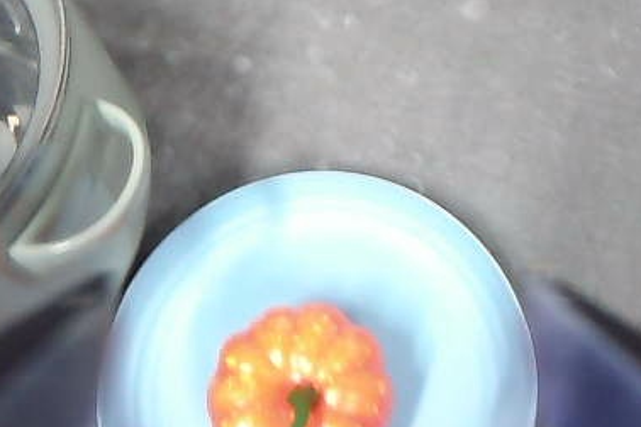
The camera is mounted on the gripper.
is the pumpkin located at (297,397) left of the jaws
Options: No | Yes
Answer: Yes
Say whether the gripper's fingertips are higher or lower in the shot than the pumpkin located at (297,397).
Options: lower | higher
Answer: higher
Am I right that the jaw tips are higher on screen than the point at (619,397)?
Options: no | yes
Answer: yes
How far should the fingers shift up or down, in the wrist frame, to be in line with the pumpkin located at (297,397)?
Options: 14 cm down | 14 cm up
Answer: 14 cm down
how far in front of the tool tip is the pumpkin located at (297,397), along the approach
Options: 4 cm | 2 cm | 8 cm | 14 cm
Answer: 14 cm
